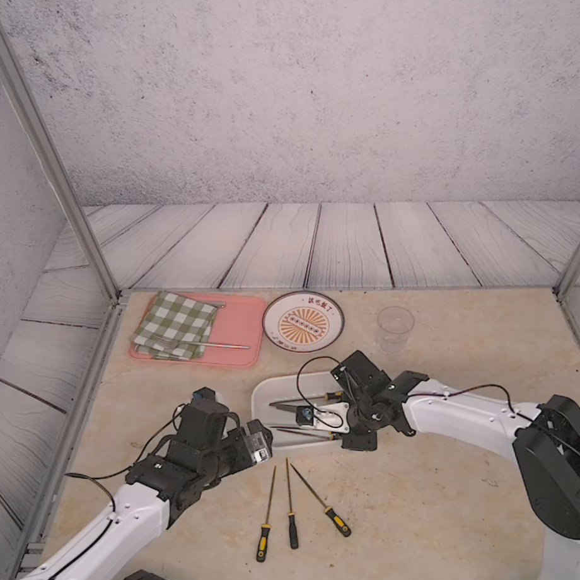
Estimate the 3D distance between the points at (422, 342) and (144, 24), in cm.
84.2
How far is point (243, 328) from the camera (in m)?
1.144
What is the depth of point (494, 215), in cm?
110.7
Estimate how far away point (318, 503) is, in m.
0.878
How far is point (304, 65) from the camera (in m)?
0.864
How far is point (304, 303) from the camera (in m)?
1.199
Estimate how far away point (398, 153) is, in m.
0.992
